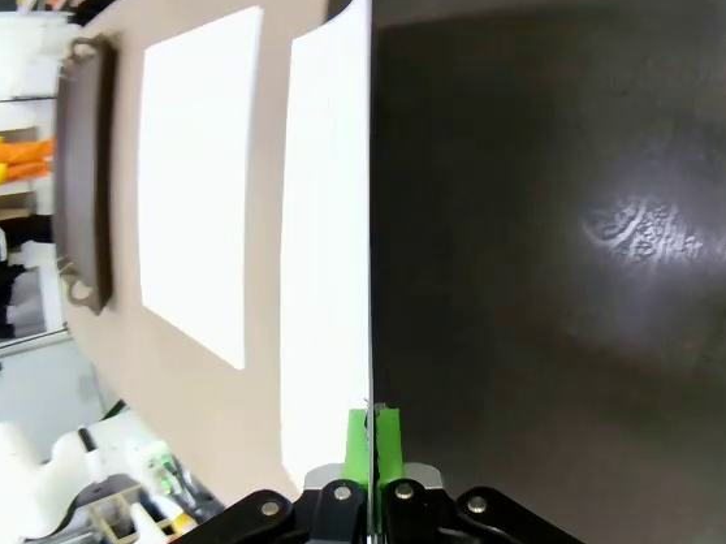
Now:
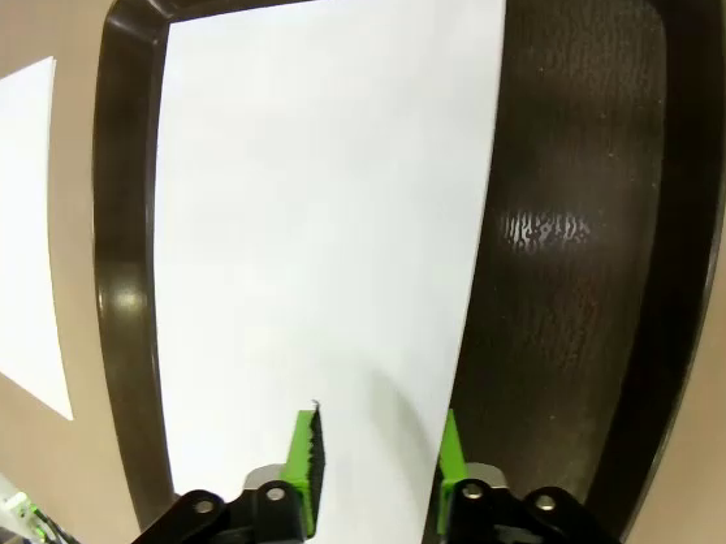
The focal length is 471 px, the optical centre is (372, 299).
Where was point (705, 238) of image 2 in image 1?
out of view
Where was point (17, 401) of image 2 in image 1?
[179, 348]
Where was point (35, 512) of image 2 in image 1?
[165, 464]
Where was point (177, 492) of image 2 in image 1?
hidden
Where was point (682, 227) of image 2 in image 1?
out of view
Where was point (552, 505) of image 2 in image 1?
on the gripper
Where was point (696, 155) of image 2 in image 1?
out of view
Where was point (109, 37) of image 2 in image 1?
out of view
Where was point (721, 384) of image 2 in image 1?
out of view
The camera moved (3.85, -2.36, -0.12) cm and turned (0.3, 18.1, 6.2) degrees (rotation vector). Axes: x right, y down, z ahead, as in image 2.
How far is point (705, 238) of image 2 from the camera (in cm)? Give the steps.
Match in image 1: out of view, so can't triangulate
Depth by eye ≈ 13.0 cm
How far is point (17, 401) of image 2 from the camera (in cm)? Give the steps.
Match in image 1: (179, 348)
Lens distortion: too large to triangulate
Depth by eye ≈ 38.5 cm
